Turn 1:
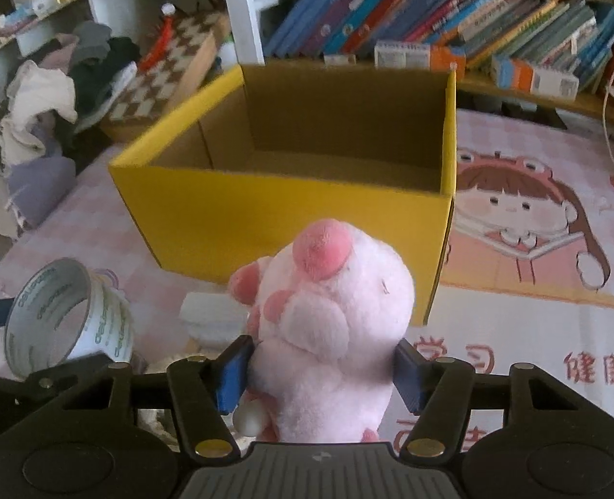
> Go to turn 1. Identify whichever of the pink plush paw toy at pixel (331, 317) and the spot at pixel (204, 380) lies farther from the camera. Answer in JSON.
{"result": "pink plush paw toy at pixel (331, 317)"}
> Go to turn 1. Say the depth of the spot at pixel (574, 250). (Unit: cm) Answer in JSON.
{"result_cm": 27.6}
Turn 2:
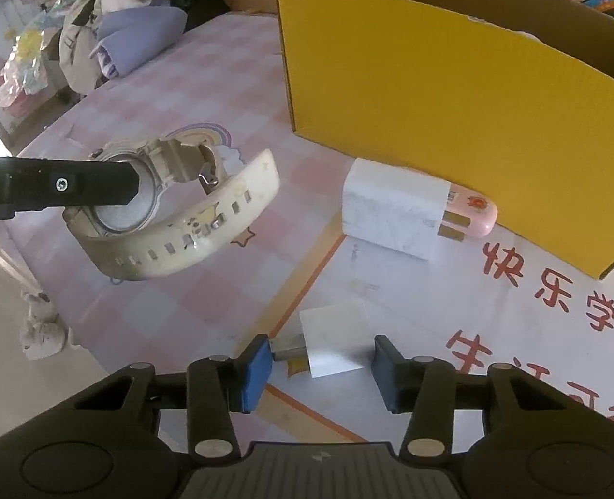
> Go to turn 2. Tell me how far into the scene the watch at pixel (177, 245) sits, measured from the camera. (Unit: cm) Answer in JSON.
{"result_cm": 11.1}
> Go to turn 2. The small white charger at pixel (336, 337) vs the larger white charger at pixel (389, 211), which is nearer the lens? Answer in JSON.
{"result": "small white charger"}
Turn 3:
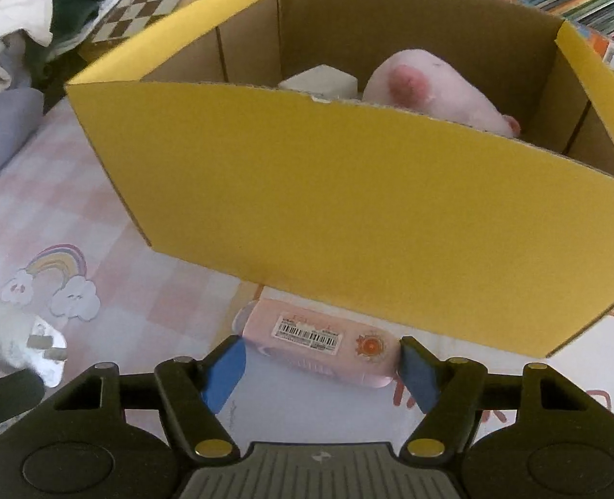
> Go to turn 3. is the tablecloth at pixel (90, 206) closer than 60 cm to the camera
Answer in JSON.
{"result": true}
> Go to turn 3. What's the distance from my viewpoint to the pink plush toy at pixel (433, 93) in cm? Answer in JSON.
{"result_cm": 17.5}
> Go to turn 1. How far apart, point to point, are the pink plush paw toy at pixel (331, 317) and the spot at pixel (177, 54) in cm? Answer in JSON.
{"result_cm": 59.2}
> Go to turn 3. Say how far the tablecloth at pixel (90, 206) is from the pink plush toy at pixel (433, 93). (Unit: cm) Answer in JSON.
{"result_cm": 24.6}
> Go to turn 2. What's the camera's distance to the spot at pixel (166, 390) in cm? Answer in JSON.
{"result_cm": 8.4}
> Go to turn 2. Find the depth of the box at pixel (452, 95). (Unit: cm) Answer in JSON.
{"result_cm": 15.8}
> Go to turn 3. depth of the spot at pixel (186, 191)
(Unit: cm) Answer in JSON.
{"result_cm": 14.3}
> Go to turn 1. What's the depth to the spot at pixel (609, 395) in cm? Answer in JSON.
{"result_cm": 17.8}
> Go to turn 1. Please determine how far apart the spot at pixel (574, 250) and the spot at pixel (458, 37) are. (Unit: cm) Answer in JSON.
{"result_cm": 40.7}
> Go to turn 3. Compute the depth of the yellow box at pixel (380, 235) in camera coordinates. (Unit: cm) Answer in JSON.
{"result_cm": 12.1}
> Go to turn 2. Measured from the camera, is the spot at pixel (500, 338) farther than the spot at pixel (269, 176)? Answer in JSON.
{"result": true}
